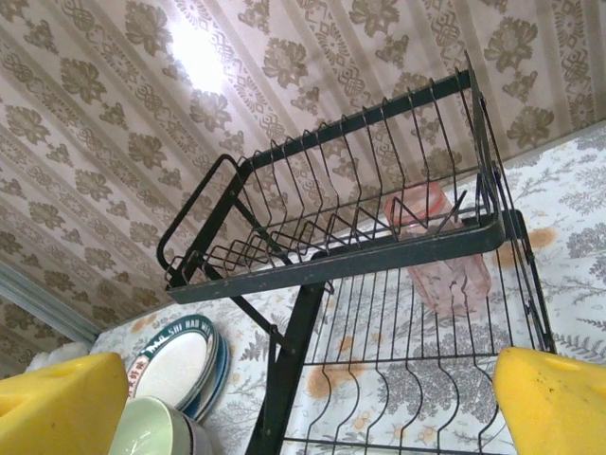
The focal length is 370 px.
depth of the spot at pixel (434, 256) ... 20.7 cm
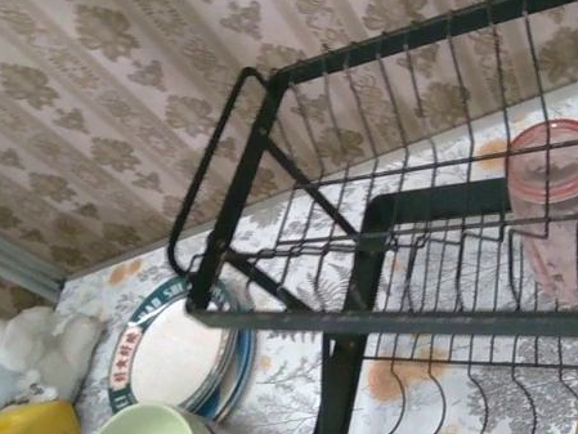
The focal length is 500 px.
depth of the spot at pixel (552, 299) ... 41.9 cm
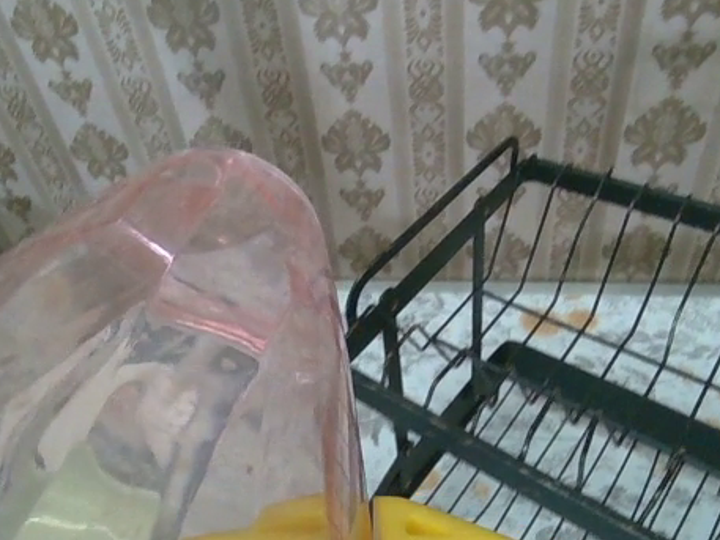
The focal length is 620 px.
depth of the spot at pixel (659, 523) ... 45.5 cm
